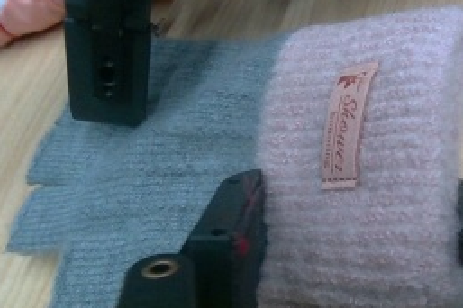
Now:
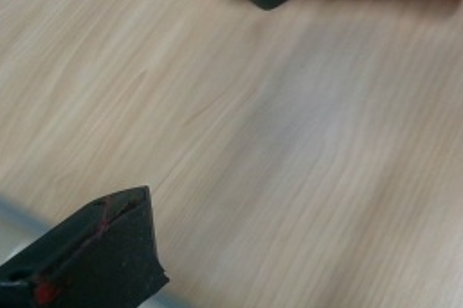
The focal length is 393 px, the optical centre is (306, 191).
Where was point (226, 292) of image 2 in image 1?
out of view
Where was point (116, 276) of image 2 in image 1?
on the gripper
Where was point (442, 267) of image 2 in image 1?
out of view
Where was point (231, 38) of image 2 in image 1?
out of view
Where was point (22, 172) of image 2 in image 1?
out of view
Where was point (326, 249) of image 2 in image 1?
out of view
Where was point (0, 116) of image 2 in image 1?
out of view
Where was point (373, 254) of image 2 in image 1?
out of view
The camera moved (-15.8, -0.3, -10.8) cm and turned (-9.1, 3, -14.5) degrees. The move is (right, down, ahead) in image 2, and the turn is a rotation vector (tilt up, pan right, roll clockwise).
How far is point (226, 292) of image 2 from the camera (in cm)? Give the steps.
Same point in image 1: out of view, so can't triangulate
Depth ≈ 23.5 cm
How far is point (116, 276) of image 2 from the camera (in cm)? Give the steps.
Same point in image 1: it moves with the camera, so can't triangulate
Depth ≈ 7.3 cm
